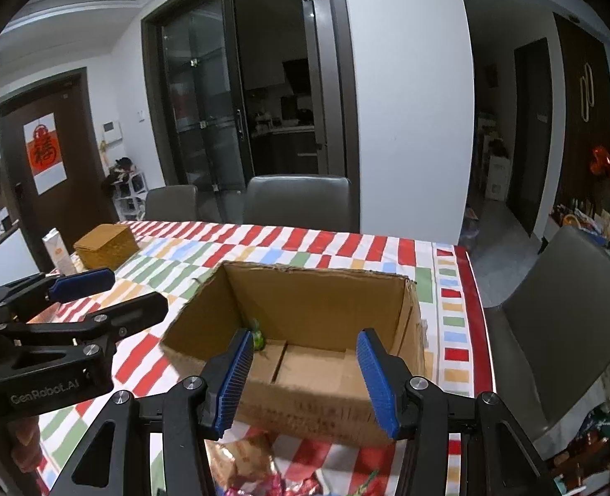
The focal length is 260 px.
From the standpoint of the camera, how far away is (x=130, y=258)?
0.680 metres

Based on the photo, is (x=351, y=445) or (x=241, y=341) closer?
(x=241, y=341)

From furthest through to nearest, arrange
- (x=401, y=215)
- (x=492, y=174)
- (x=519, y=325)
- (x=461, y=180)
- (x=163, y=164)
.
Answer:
(x=492, y=174) → (x=163, y=164) → (x=401, y=215) → (x=461, y=180) → (x=519, y=325)

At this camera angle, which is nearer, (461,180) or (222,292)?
(222,292)

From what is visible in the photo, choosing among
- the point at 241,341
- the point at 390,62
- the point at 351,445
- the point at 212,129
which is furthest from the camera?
the point at 212,129

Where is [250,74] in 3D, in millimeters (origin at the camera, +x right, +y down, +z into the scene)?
(-805, -2595, 3119)

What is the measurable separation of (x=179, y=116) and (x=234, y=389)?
6.921 ft

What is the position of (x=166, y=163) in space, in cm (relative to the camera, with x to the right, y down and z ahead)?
(-113.0, -71.5, 180.8)

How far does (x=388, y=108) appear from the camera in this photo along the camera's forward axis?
107.6cm

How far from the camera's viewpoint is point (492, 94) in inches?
95.13

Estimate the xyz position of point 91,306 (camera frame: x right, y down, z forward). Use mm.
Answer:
(-562, 142, 484)

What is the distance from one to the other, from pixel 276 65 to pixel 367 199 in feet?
9.501

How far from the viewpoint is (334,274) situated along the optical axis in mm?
280

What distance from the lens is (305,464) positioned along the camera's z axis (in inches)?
8.41

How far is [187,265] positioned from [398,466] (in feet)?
2.001

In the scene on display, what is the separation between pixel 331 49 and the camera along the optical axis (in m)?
1.092

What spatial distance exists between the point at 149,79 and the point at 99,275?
2.118m

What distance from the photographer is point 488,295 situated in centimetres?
134.1

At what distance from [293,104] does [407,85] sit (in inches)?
110.06

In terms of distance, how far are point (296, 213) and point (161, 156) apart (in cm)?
161.6

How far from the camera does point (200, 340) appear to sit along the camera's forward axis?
263 millimetres

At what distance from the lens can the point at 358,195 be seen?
4.551 feet

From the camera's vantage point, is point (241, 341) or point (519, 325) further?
point (519, 325)
